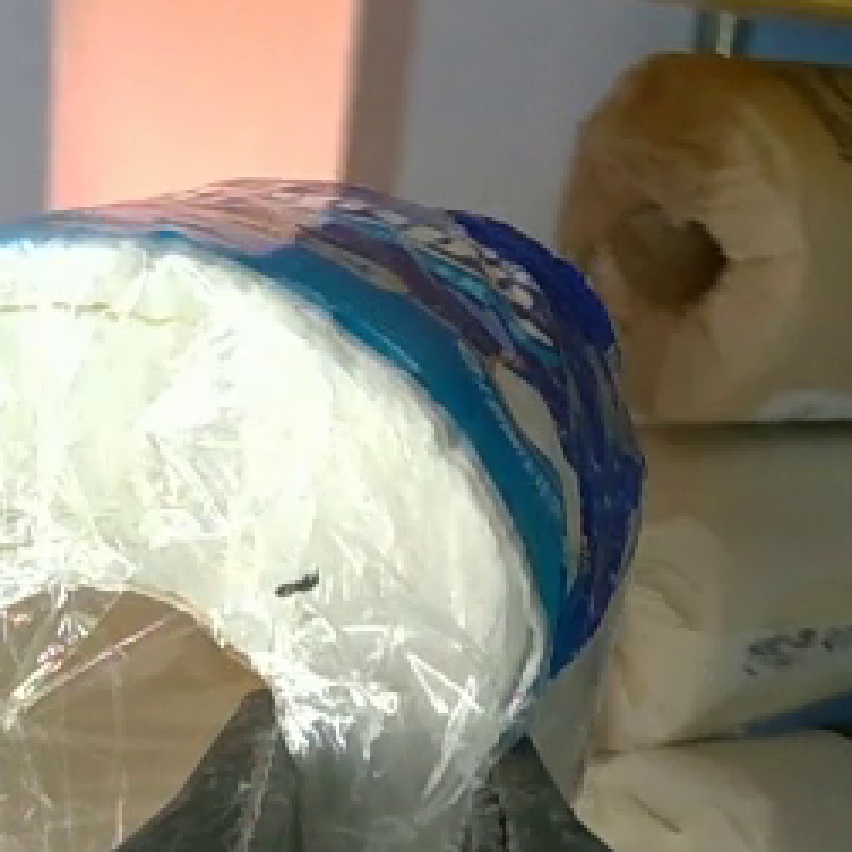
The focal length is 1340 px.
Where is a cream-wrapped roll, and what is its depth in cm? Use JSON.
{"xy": [812, 246], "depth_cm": 33.8}
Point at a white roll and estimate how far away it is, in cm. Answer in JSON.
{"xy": [28, 493], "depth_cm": 13.0}
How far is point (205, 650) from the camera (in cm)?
14.7
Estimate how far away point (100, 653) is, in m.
0.144
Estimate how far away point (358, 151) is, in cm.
23.9
